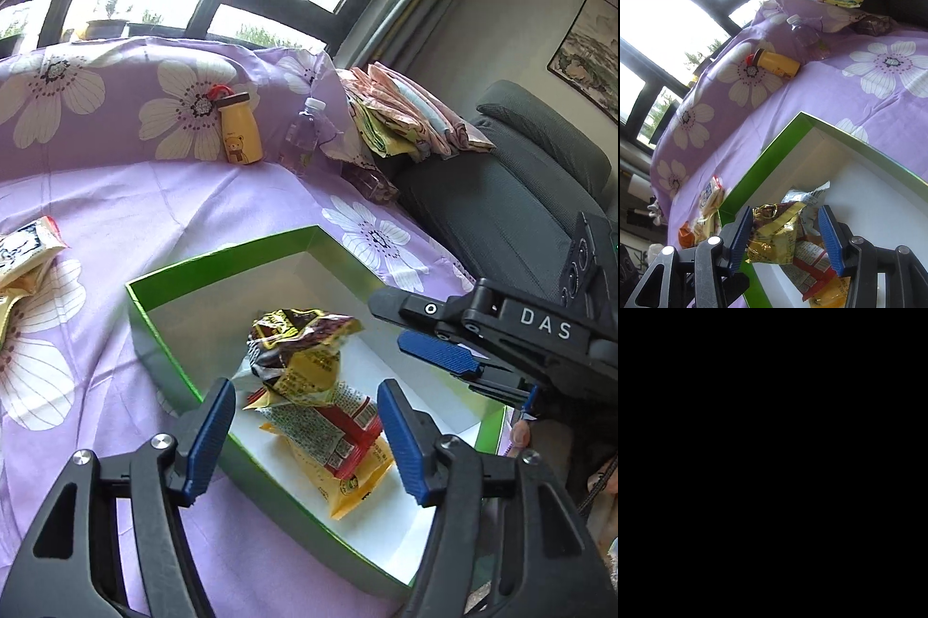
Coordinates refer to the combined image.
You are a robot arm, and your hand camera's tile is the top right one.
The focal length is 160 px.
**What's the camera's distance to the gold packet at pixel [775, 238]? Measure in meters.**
Estimated at 0.130 meters.

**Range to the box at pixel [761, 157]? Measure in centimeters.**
Depth: 23.6 centimeters.

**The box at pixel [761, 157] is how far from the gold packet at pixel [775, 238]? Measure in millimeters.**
About 126 millimeters, straight-line.

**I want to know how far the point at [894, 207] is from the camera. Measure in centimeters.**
The depth is 14.0 centimeters.

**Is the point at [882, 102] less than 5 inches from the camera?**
no

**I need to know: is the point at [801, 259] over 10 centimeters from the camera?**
yes

